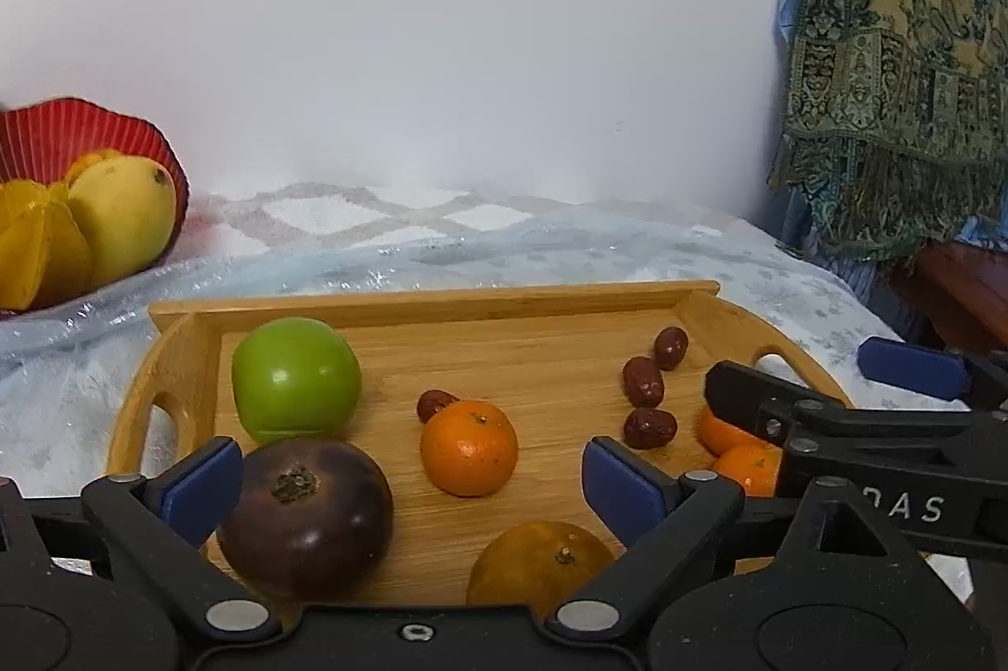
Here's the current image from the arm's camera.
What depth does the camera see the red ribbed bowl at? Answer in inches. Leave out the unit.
16.1
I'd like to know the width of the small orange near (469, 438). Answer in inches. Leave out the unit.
1.6
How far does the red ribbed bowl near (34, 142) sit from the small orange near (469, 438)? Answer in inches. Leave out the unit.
16.6
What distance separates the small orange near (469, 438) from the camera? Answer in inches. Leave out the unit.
9.5
